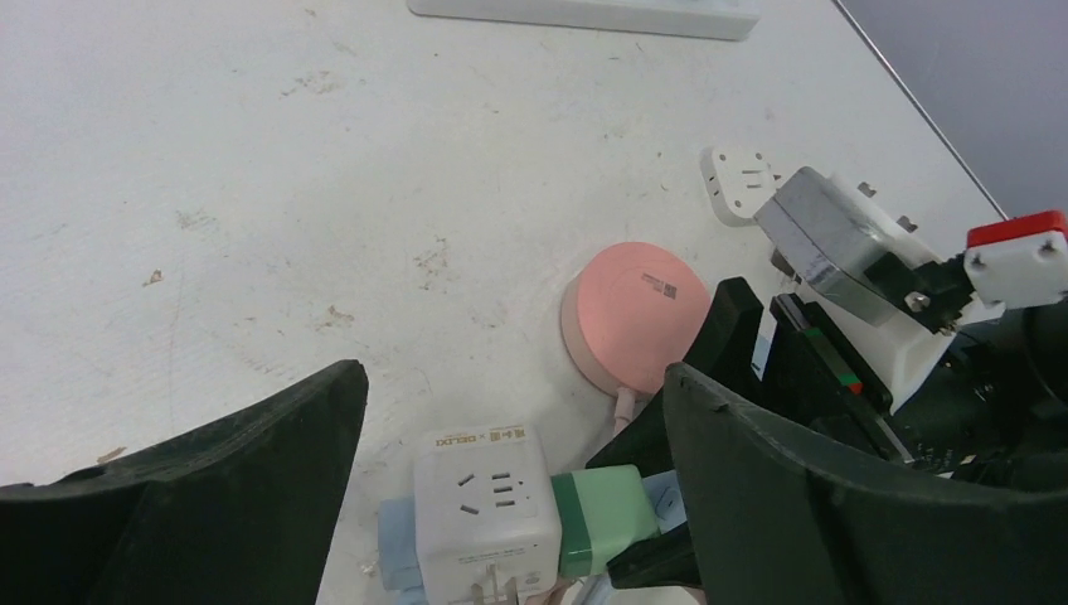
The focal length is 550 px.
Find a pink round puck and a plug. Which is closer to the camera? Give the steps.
Pink round puck: at (636, 315), depth: about 34.1 cm
Plug: at (602, 519), depth: about 23.4 cm
Comparison: 23.4 < 34.1
Answer: plug
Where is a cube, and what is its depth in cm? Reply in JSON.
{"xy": [486, 511], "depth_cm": 21.4}
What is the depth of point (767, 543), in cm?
7.8
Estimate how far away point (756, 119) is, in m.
0.47
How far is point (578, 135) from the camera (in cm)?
40.7
